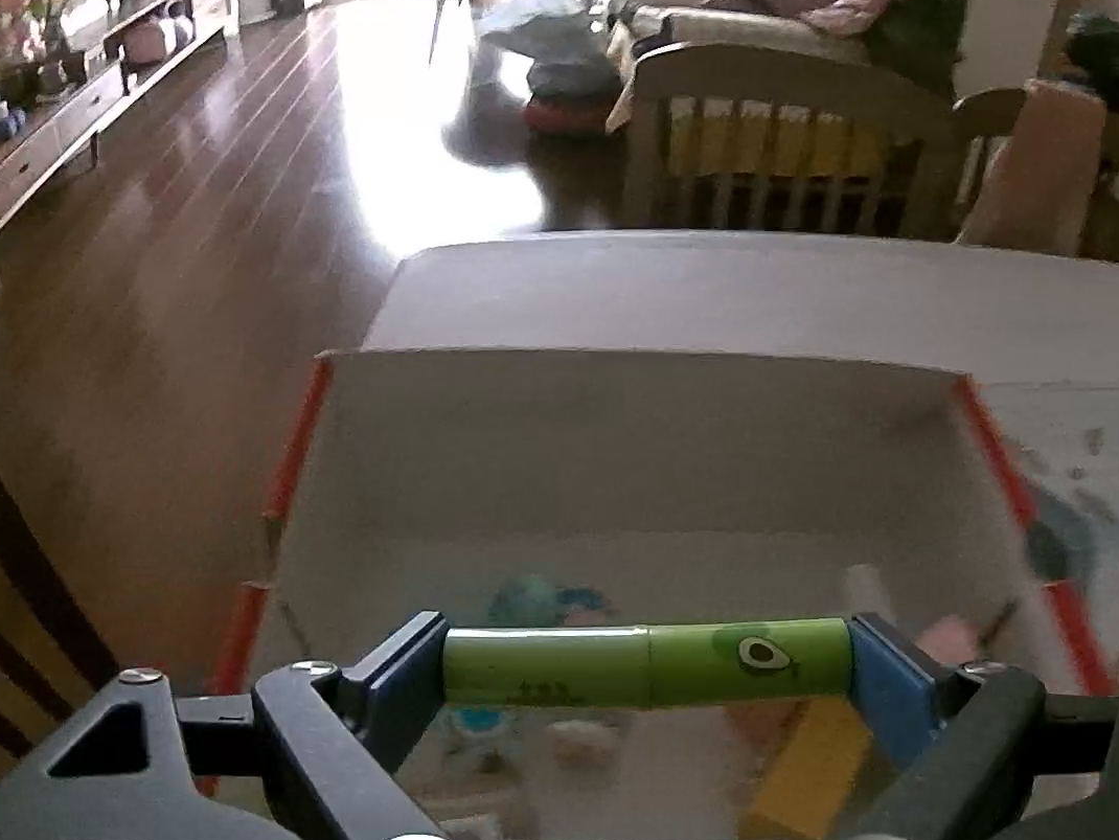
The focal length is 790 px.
Q1. Considering only the yellow block at (x=803, y=792) and the green tube at (x=641, y=664), is the green tube at (x=641, y=664) in the background or the foreground?
A1. the foreground

Q2. If the lens is focused on the green tube at (x=641, y=664), should I tell the photographer to turn the focus farther or nearer to sharpen the yellow block at (x=803, y=792)?
A2. farther

Q3. On which side should I place a label so it sits over the yellow block at (x=803, y=792), right or left?
A3. right

